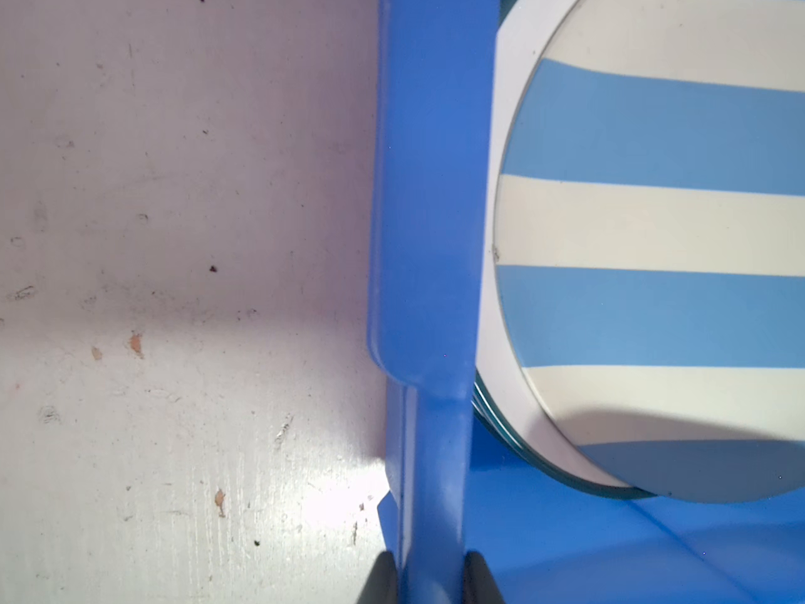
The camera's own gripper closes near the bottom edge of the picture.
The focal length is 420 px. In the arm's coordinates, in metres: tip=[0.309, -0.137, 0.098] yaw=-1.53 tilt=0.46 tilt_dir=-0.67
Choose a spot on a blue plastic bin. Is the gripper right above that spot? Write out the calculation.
Blue plastic bin: at (653, 586)
Where the gripper would land: (425, 581)
Error right in the image ~ 0.075 m
Error up in the image ~ -0.023 m
Image right, in the arm's axes = (cos(yaw), sin(yaw)) = (cos(-1.53), sin(-1.53)) = (0.041, -0.999)
Image up, in the arm's axes = (-sin(yaw), cos(yaw)) = (0.999, 0.041)
Move = error right * image right + error up * image up = 0.075 * (0.041, -0.999) + (-0.023) * (0.999, 0.041) = (-0.020, -0.076) m
New position = tip + move = (0.309, -0.137) + (-0.020, -0.076) = (0.289, -0.213) m
Length of the move = sqrt((-0.020)**2 + (-0.076)**2) = 0.079 m
Lined up (within 0.02 m)? 0.079 >= 0.02, so no
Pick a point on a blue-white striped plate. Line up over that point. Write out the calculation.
Blue-white striped plate: at (745, 165)
Where the gripper would land: (425, 581)
Error right in the image ~ 0.133 m
Error up in the image ~ 0.102 m
Image right, in the arm's axes = (cos(yaw), sin(yaw)) = (cos(-1.53), sin(-1.53)) = (0.041, -0.999)
Image up, in the arm's axes = (-sin(yaw), cos(yaw)) = (0.999, 0.041)
Move = error right * image right + error up * image up = 0.133 * (0.041, -0.999) + 0.102 * (0.999, 0.041) = (0.107, -0.129) m
New position = tip + move = (0.309, -0.137) + (0.107, -0.129) = (0.416, -0.266) m
Length of the move = sqrt(0.107**2 + (-0.129)**2) = 0.168 m
Lined up before moving (within 0.02 m)? 0.168 >= 0.02, so no
